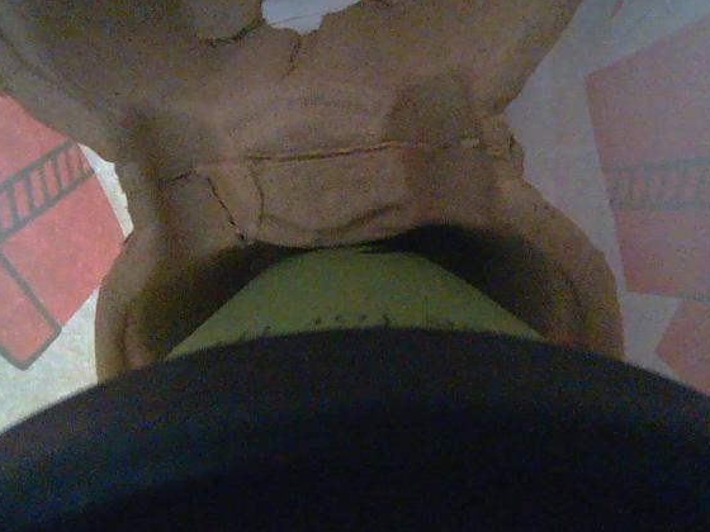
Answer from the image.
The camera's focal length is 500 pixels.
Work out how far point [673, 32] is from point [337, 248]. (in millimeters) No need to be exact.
It's about 95 mm.
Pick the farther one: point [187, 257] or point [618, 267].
The more distant is point [618, 267].
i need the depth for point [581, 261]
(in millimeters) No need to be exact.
100 mm.
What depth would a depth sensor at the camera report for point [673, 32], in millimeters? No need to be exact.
I'd say 114 mm.
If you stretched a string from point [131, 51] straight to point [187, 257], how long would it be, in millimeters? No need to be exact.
roughly 40 mm
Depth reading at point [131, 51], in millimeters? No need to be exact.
94 mm.
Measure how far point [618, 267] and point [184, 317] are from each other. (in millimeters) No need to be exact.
Around 112 mm, point to point.
